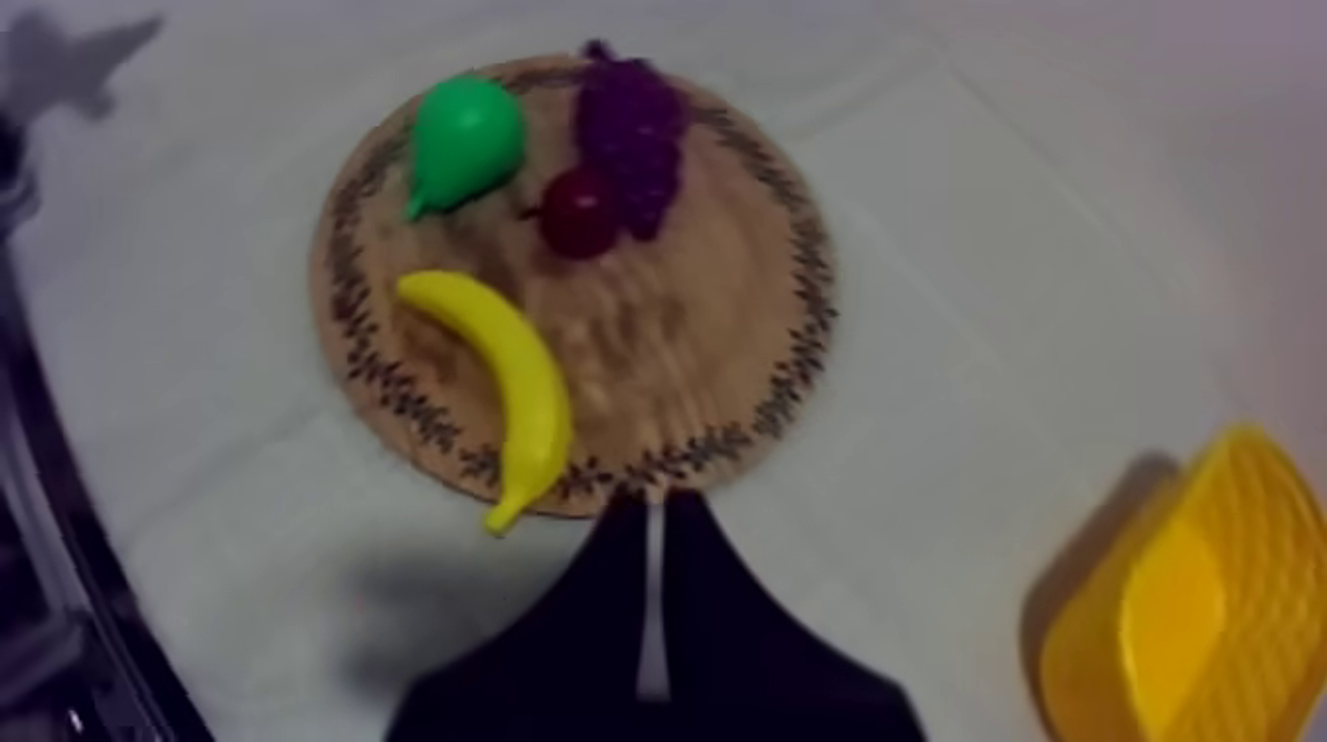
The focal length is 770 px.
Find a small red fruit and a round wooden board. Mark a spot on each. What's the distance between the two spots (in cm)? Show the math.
Small red fruit: at (577, 210), depth ≈ 40.0 cm
Round wooden board: at (684, 322), depth ≈ 42.8 cm
Offset across the image ≈ 8.1 cm
Depth offset = 42.8 - 40.0 = 2.8 cm
Distance = sqrt(offset across the image^2 + depth offset^2) = sqrt(8.1^2 + 2.8^2) = 8.6 cm
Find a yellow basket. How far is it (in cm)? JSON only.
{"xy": [1185, 638], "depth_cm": 42.5}
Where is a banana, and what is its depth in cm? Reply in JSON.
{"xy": [439, 293], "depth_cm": 37.7}
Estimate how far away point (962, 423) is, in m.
0.448
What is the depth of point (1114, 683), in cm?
31.2
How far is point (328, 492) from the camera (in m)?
0.355
